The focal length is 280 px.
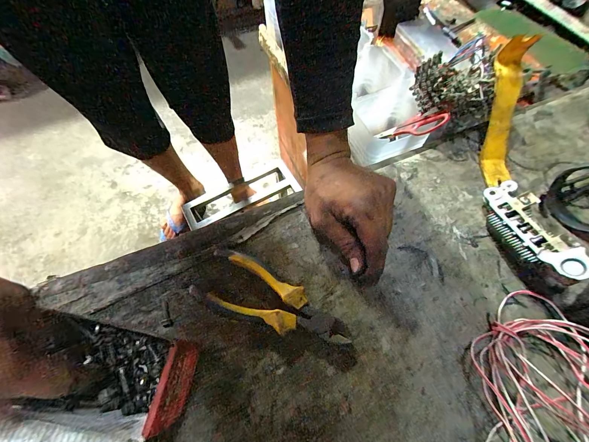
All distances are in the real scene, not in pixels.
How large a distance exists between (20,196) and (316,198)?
4.297 ft

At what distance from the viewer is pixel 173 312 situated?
0.277 metres

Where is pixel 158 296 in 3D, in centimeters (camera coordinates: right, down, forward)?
(-13.8, 7.6, 28.0)

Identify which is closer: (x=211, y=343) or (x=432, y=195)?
(x=211, y=343)

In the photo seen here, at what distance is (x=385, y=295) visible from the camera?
27.7cm

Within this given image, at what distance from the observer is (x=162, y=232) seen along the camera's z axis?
924mm

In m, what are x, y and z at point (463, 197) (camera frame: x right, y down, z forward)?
(0.203, -0.028, 0.332)

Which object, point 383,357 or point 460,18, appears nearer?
point 383,357

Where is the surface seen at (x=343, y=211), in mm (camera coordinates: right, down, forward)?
(46, -9, 260)

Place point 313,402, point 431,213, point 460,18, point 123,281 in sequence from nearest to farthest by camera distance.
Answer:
point 313,402, point 123,281, point 431,213, point 460,18

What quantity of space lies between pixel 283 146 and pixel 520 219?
68.7cm

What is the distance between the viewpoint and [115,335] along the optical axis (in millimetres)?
239

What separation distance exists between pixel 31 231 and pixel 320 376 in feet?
3.809

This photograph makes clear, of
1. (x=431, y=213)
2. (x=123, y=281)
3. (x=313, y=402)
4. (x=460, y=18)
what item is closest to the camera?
(x=313, y=402)

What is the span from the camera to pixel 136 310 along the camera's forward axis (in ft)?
0.914

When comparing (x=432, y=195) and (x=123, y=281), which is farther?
(x=432, y=195)

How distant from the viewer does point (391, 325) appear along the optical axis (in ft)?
0.865

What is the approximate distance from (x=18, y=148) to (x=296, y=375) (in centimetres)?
156.4

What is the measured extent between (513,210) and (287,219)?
24.0 centimetres

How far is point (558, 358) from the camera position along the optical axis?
24.5 centimetres

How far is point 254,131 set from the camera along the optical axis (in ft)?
3.802

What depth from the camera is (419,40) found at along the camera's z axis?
54.8 centimetres

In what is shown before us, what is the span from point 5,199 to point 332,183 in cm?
135.8
